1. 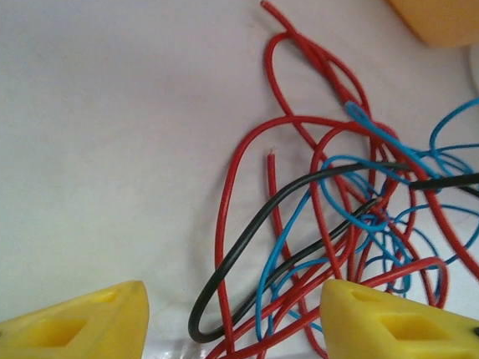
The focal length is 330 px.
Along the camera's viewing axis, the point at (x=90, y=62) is 9.9 cm out.
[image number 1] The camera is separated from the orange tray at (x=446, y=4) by 17.1 cm.
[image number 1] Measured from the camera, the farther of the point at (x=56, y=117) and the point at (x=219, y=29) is the point at (x=219, y=29).
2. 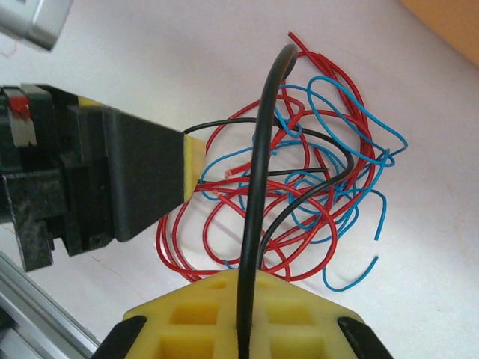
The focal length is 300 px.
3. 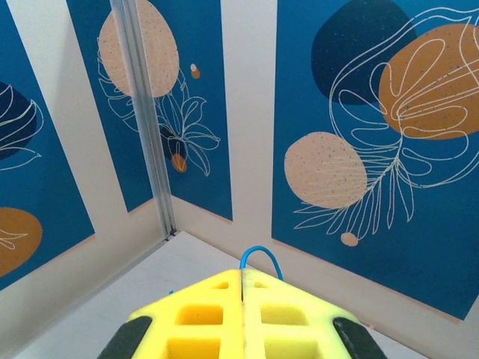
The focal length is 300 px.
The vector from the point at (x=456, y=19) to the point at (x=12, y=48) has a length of 72.8 cm.
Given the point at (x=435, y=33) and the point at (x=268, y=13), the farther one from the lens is the point at (x=268, y=13).
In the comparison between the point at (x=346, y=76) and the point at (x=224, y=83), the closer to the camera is the point at (x=346, y=76).
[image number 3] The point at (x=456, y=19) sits 37.5 cm from the camera.
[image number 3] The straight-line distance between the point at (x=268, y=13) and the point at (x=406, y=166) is 35.5 cm.
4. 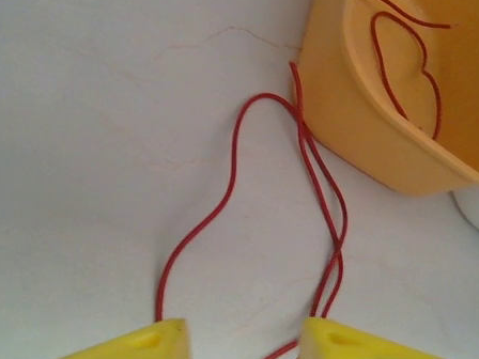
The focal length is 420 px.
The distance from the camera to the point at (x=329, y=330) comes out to 8.3 cm.
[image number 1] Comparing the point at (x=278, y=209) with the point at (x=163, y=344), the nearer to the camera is the point at (x=163, y=344).
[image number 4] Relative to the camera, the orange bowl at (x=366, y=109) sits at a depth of 23.2 cm.
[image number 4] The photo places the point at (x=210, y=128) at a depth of 24.0 cm.
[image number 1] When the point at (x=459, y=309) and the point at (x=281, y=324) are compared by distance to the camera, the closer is the point at (x=281, y=324).
